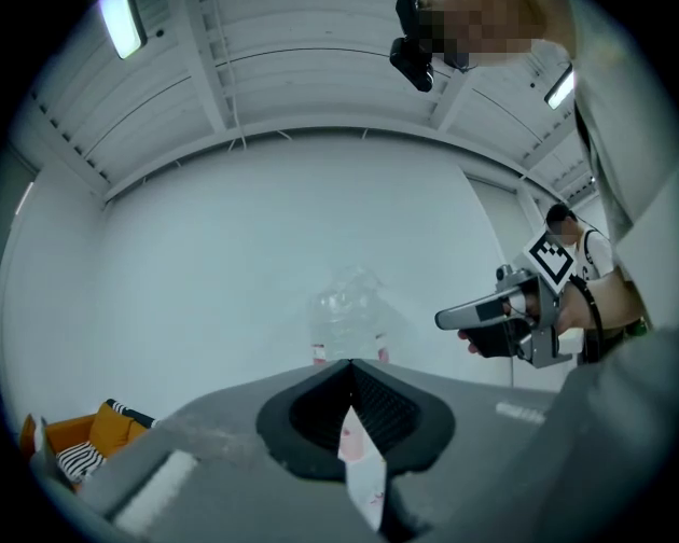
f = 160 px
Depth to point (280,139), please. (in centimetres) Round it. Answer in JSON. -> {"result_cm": 119}
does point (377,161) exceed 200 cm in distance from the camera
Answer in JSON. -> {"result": false}
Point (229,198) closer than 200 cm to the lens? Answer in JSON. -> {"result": true}
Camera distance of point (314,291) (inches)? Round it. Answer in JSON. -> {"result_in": 32}
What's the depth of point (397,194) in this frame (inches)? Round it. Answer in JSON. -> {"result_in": 41}
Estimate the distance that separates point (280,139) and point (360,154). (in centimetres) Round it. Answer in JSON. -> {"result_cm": 74}
